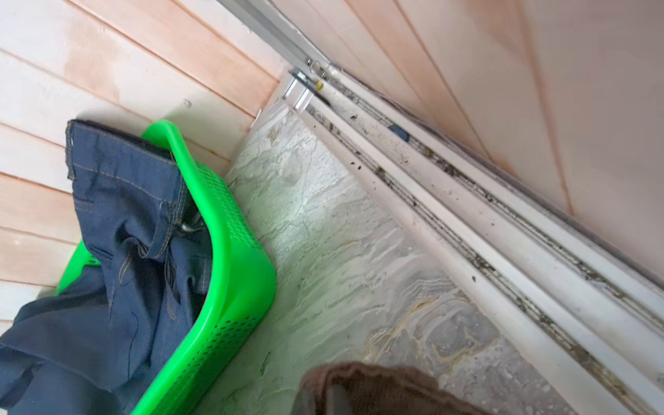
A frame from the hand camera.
What depth does the camera see the spot at pixel x=355, y=125 at? Reply in plain English.
Answer:
Somewhere near 0.396m.
I'd like the distance from the camera to the spot at pixel x=570, y=356. Reply in plain English.
Answer:
Approximately 0.215m.
Checking: how far is the spot at pixel x=33, y=251 from the spot at pixel x=662, y=258? Reply in plain English.
Answer:
It's about 0.587m.
What margin of depth does the spot at pixel x=33, y=251 have over the spot at pixel x=67, y=85? Reply in plain English.
Answer:
About 0.071m.
What's the z-distance of the spot at pixel x=662, y=258 from the camera? Reply in plain English.
Answer:
It's about 0.195m away.
Find the distance between the spot at pixel x=107, y=39 and the camera. Reply in plain English.
Answer:
0.340m, roughly.
